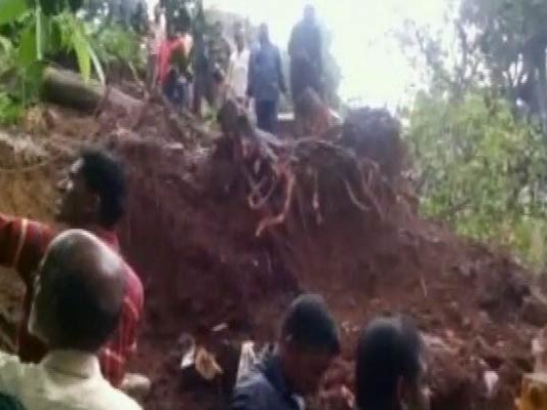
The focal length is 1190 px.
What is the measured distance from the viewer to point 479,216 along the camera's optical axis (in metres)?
13.3

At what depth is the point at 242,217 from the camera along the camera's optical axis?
336 inches

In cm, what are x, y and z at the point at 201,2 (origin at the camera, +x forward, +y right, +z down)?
(362, -22, -62)

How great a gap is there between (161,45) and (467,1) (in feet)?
27.6

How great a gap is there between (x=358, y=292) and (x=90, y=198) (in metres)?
5.71

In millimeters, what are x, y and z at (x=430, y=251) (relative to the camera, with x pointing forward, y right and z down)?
(9429, 1250, 372)

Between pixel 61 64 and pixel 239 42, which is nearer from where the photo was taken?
pixel 61 64

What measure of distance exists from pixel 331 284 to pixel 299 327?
579 centimetres

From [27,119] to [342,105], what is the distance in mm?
7171

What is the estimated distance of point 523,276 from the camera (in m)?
9.66

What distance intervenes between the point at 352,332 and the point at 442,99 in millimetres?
7897

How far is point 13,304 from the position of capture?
6.50 metres

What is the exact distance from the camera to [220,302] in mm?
8151

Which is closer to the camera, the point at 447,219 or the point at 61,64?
the point at 61,64

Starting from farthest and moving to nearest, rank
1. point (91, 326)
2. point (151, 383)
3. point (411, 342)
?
1. point (151, 383)
2. point (411, 342)
3. point (91, 326)

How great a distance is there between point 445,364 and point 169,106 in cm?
352

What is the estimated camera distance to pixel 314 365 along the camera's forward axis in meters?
3.11

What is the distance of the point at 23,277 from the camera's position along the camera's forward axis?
3271 millimetres

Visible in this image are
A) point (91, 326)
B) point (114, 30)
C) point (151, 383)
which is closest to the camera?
point (91, 326)

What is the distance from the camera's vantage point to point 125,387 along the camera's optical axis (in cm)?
559

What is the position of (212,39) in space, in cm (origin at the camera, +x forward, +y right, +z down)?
(908, -46, -127)

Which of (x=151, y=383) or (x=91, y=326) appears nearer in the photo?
(x=91, y=326)

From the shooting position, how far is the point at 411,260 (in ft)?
30.3
